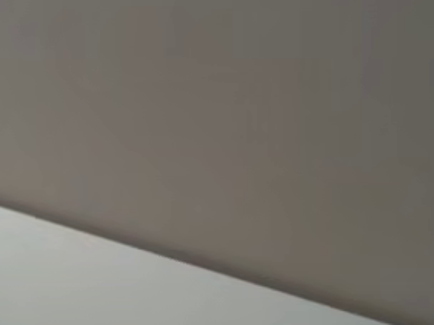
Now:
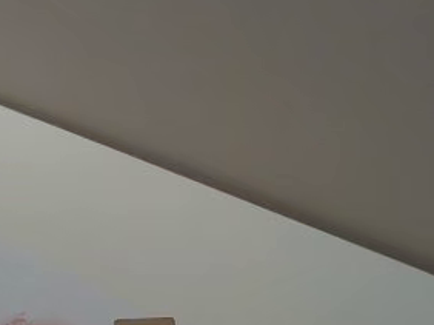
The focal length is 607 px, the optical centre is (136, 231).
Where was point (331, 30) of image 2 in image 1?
[190, 104]
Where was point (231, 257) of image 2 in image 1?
[127, 300]
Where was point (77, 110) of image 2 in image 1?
out of view
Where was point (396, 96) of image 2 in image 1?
[247, 153]
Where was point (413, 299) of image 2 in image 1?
[280, 319]
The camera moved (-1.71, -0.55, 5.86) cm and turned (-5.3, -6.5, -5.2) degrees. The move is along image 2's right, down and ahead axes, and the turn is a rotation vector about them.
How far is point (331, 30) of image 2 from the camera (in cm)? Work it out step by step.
Match in image 1: (190, 104)
Lens distortion: small
With the camera's turn undone = (190, 104) rotated by (5.3, 6.5, 5.2) degrees = (277, 50)
Disparity in x = 277 − 331 = -54 px
Pixels from centre = 277 − 136 = 141 px
Depth = (focal length × move right − pixels from centre × move ahead) ÷ disparity = (607 × (-1.71) − 141 × 5.86) ÷ (-54) = (-1037.97 − 826.26) ÷ (-54) = -1864.23 ÷ (-54) = 34.5 cm
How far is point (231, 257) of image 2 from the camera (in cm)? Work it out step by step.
Match in image 1: (127, 300)
Lens distortion: small
With the camera's turn undone = (127, 300) rotated by (5.3, 6.5, 5.2) degrees = (192, 246)
Disparity in x = 192 − 231 = -39 px
Pixels from centre = 192 − 136 = 56 px
Depth = (focal length × move right − pixels from centre × move ahead) ÷ disparity = (607 × (-1.71) − 56 × 5.86) ÷ (-39) = (-1037.97 − 328.16) ÷ (-39) = -1366.13 ÷ (-39) = 35.0 cm
